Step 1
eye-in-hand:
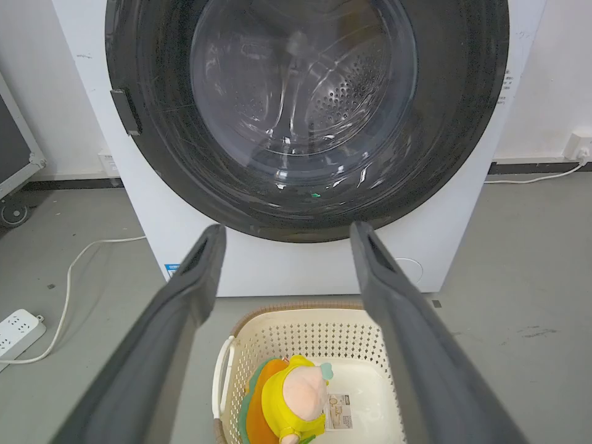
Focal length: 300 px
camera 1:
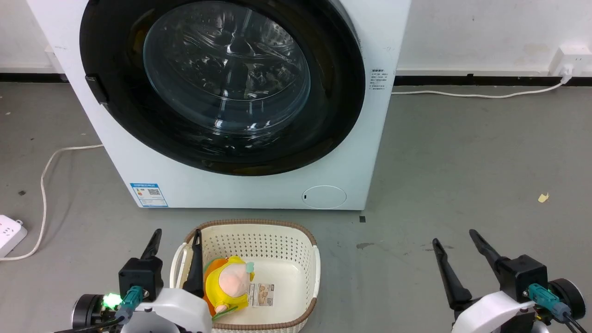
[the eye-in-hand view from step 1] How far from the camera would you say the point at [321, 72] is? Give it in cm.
41.8 cm
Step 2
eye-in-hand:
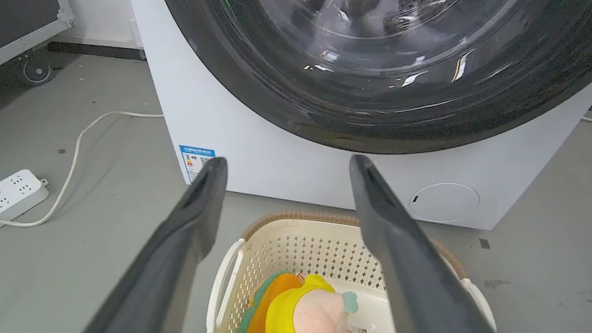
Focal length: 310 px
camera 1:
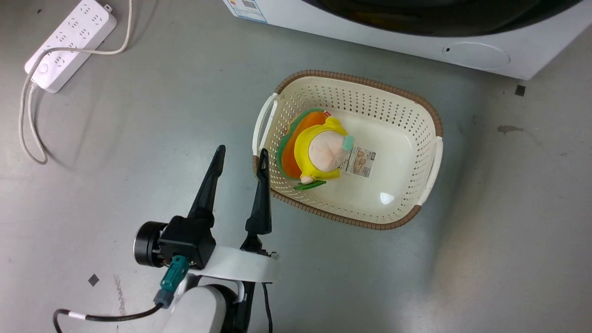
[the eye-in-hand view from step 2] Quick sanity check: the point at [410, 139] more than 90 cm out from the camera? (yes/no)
no
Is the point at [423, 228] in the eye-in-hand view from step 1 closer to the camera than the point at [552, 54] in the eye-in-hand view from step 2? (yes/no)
no
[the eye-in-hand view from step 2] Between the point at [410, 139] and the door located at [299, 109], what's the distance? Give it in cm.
15.0 cm
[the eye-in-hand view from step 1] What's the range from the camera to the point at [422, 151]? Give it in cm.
41.3 cm
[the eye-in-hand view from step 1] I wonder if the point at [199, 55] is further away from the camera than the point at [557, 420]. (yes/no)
no
